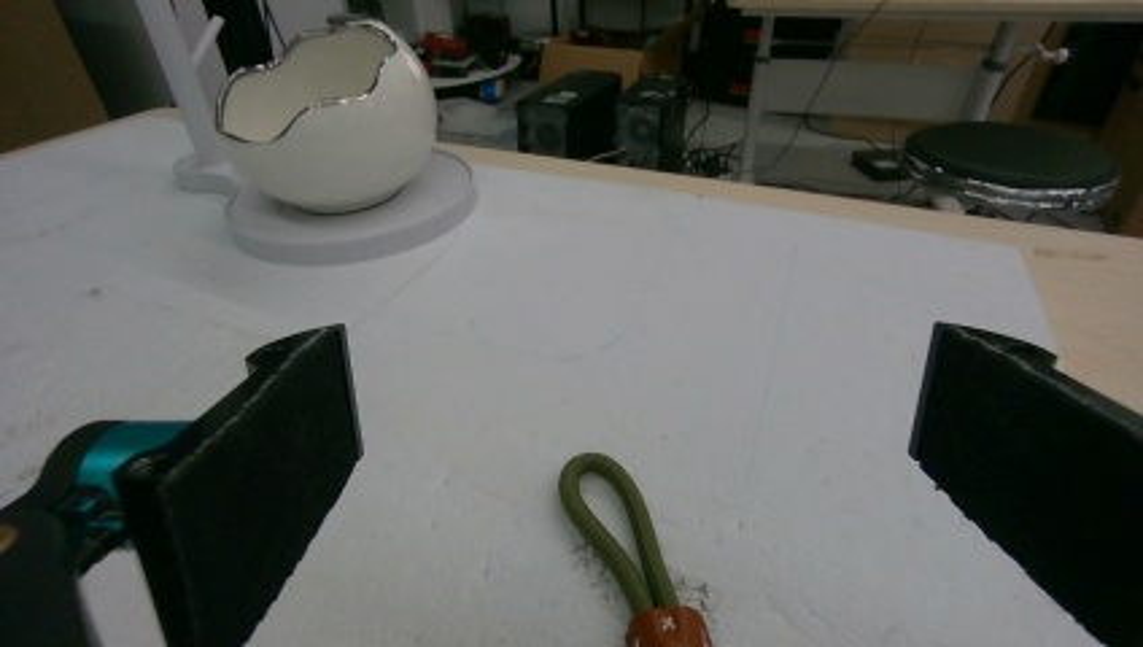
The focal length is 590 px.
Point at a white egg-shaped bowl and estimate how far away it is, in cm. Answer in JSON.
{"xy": [322, 114], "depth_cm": 31.7}
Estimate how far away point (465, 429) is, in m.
0.243
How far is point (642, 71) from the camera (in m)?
2.424
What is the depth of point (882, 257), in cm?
34.4
